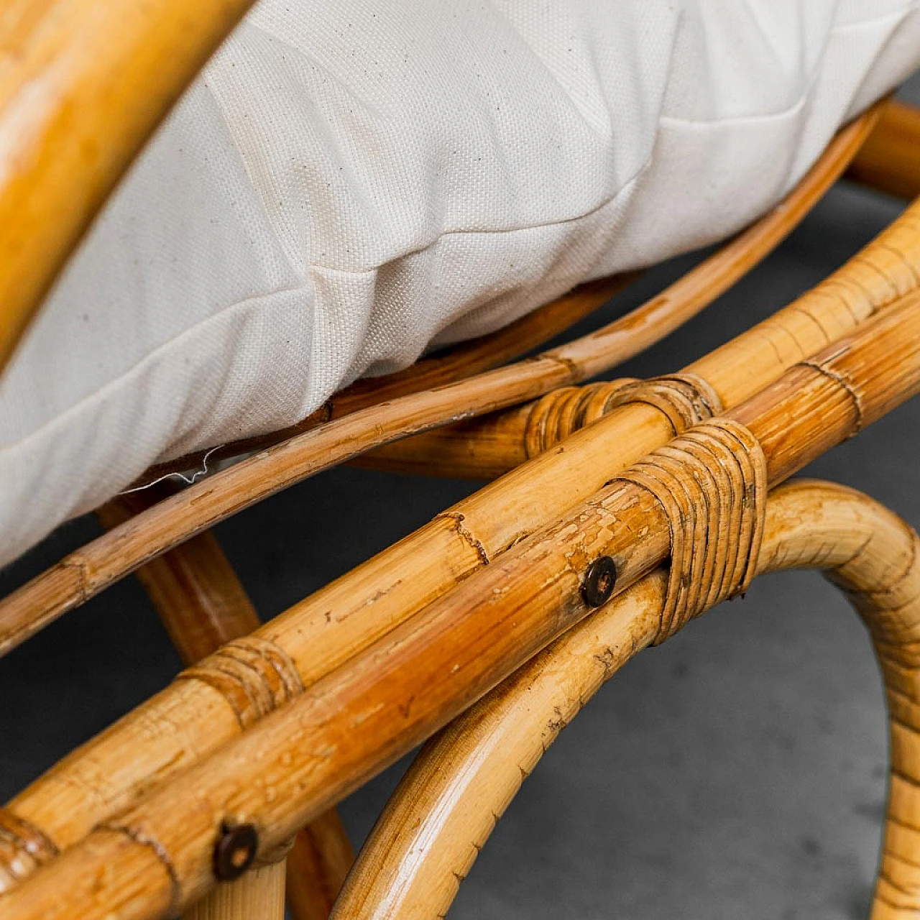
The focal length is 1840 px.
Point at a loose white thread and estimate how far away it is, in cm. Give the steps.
Pixel: (177, 475)
Edges: (118, 494), (223, 445)
Size in pixels = sqrt((223 - 118)**2 + (494 - 445)**2) = 116 px
True size ~ 3.1 cm
Distance from the camera = focal length * true size / size in pixels = 1840 * 3.1 / 116 = 49.2 cm
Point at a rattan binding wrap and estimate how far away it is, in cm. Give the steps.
Pixel: (706, 514)
Edges: (696, 615), (713, 419)
Size in pixels = sqrt((713 - 696)**2 + (615 - 419)**2) = 197 px
True size ~ 5.3 cm
Distance from the camera = focal length * true size / size in pixels = 1840 * 5.3 / 197 = 49.5 cm
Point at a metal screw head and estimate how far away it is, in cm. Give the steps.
Pixel: (235, 851)
Edges: (222, 880), (246, 824)
Size in pixels = sqrt((246 - 222)**2 + (880 - 824)**2) = 61 px
True size ~ 1.3 cm
Distance from the camera = focal length * true size / size in pixels = 1840 * 1.3 / 61 = 39.2 cm
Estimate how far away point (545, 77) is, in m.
0.52
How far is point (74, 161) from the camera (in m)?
0.33
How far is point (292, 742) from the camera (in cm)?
39.8
